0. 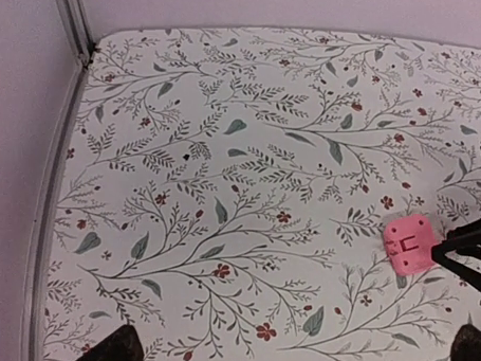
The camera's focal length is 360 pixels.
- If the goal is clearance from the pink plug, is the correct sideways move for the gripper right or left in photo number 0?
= left
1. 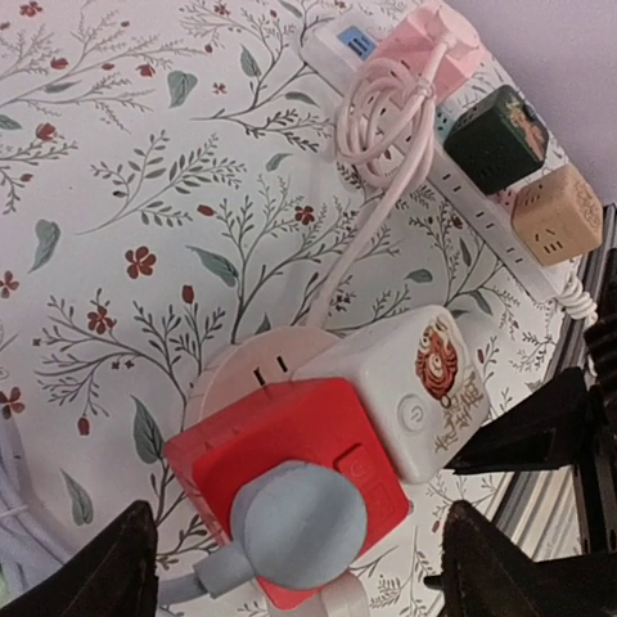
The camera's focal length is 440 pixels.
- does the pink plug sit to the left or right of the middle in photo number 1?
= right
